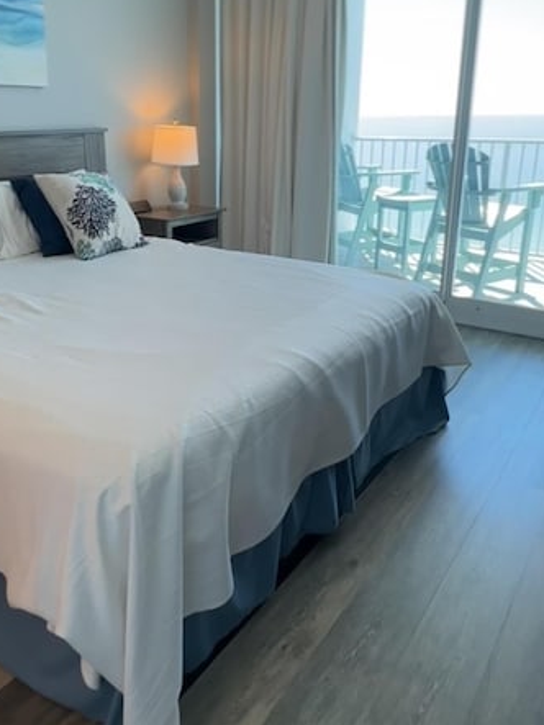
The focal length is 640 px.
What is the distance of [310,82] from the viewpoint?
396 cm

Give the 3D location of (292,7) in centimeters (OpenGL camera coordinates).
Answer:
(12, 226, -387)

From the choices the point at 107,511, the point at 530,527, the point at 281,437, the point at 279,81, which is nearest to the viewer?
the point at 107,511

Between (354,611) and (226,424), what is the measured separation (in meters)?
0.76

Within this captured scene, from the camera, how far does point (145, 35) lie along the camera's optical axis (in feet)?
12.4

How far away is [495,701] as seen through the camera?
1622 mm

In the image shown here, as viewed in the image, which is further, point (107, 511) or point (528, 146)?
point (528, 146)

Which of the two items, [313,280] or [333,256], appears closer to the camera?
[313,280]

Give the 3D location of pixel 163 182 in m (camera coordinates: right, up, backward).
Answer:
(-0.75, 1.23, -4.17)

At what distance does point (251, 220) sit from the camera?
4464 mm

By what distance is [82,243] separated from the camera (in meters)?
2.84

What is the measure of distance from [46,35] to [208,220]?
1506 millimetres

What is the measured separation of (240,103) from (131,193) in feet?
3.32

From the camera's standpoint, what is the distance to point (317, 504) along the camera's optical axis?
6.67 feet

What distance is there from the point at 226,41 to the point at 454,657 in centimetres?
390

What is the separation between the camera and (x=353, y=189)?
14.8 ft

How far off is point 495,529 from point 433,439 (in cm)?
60

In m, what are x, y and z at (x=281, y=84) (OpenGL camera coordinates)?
(0.05, 1.84, -4.05)

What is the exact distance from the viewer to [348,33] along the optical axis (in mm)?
3897

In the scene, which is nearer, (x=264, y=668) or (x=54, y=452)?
(x=54, y=452)

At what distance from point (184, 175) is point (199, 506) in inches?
137

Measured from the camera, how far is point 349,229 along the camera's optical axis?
15.2 ft

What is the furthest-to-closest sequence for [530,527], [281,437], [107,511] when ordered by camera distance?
[530,527], [281,437], [107,511]
